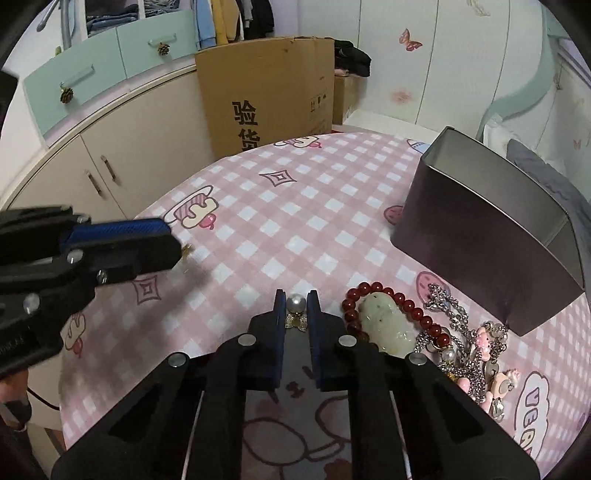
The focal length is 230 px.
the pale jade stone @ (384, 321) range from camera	11cm
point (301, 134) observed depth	71cm
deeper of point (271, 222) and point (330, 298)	point (271, 222)
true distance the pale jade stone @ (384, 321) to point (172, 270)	14cm
